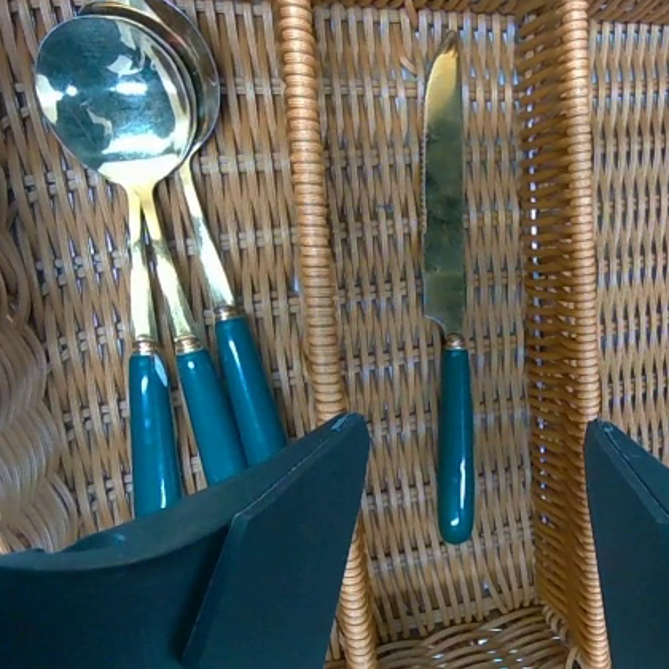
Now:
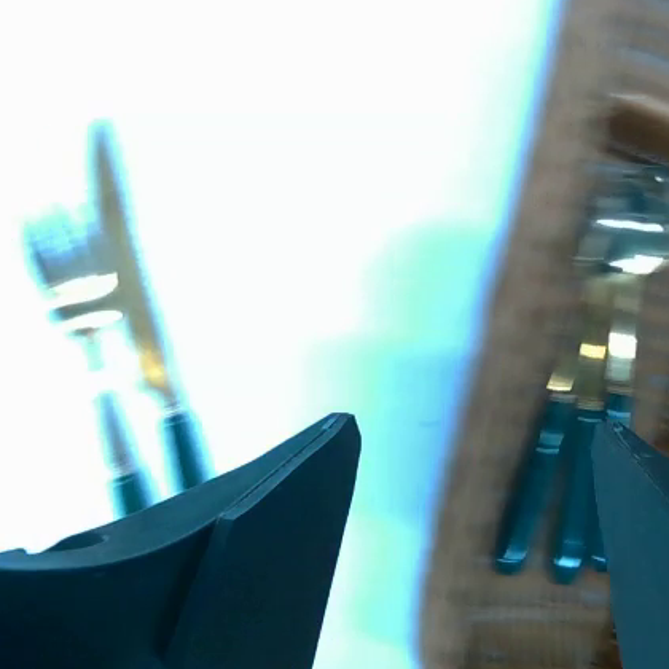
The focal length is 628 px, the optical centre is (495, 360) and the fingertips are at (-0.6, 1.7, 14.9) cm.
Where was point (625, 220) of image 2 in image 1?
[68, 85]
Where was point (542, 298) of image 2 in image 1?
out of view
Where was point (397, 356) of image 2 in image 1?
out of view
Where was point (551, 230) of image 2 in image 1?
out of view
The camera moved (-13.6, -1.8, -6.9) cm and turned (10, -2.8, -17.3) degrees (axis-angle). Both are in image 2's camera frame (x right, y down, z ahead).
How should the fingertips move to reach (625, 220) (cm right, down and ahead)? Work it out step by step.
In image 1: (68, 85)
Lens distortion: small
Without the rotation = (68, 85) rotated by (-10, 2.8, 17.3) degrees = (214, 115)
Shift in x = 214 − 625 = -411 px
Pixels from centre = 214 − 495 = -281 px
Depth = (focal length × move right − pixels from centre × move ahead) ÷ shift = (628 × (-13.6) − (-281) × (-6.9)) ÷ (-411) = (-8540.8 − 1938.9) ÷ (-411) = -10479.7 ÷ (-411) = 25.5 cm
Right of the camera = (x − centre x) × depth ÷ focal length = (625 − 495) × 25.5 ÷ 628 = 5.3 cm
Down from the camera = (y − centre y) × depth ÷ focal length = (220 − 360) × 25.5 ÷ 628 = -5.7 cm
From the fingertips = (right, down, depth) − fingertips = (5.3, -5.7, 25.5) − (-0.6, 1.7, 14.9) = (5.9, -7.4, 10.6) cm
Would the fingertips close on that exact spot? no
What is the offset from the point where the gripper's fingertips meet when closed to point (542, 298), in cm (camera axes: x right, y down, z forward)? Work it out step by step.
In image 1: out of view, so can't triangulate
Depth ≈ 22.4 cm
Right of the camera = (x − centre x) × depth ÷ focal length = (542 − 495) × 22.4 ÷ 628 = 1.7 cm
Down from the camera = (y − centre y) × depth ÷ focal length = (298 − 360) × 22.4 ÷ 628 = -2.2 cm
From the fingertips = (right, down, depth) − fingertips = (1.7, -2.2, 22.4) − (-0.6, 1.7, 14.9) = (2.3, -3.9, 7.5) cm
Would the fingertips close on that exact spot? no
